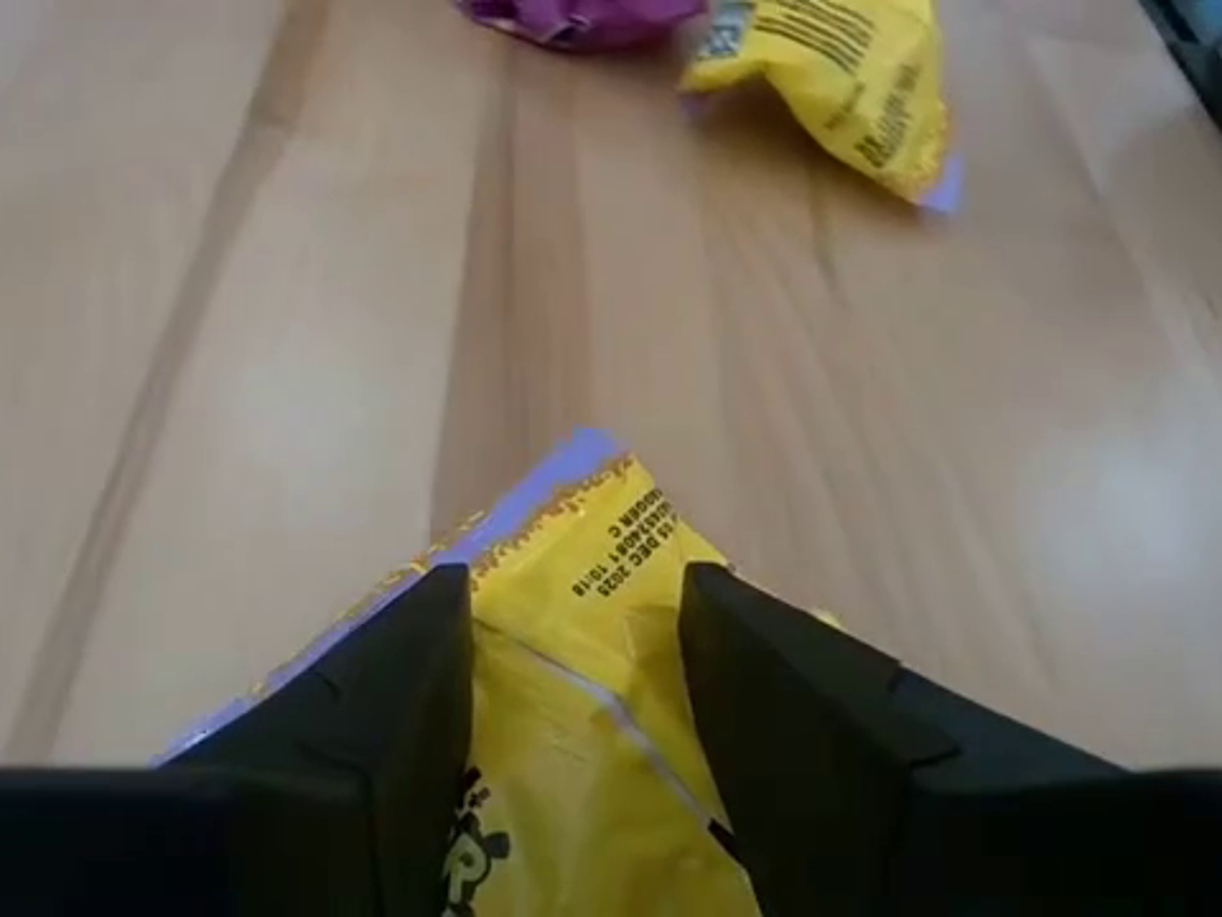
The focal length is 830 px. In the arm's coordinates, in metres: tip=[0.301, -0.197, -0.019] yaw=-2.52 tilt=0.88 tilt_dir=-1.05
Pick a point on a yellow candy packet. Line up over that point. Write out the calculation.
Yellow candy packet: pixel (566, 599)
Spot straight below the gripper: (574, 611)
Offset right in the picture ≈ -0.002 m
Offset up in the picture ≈ -0.001 m
Picture right, in the arm's axes = (cos(yaw), sin(yaw)) = (cos(-2.52), sin(-2.52)) = (-0.813, -0.582)
Picture up, in the arm's axes = (-sin(yaw), cos(yaw)) = (0.582, -0.813)
Move = offset right · picture right + offset up · picture up = -0.002 · (-0.813, -0.582) + (-0.001) · (0.582, -0.813) = (0.001, 0.002) m
Goal = tip + move = (0.301, -0.197) + (0.001, 0.002) = (0.302, -0.195) m
Length of the move = √(0.001² + 0.002²) = 0.002 m
Already lined up (within 0.02 m)? 0.002 < 0.02, so yes
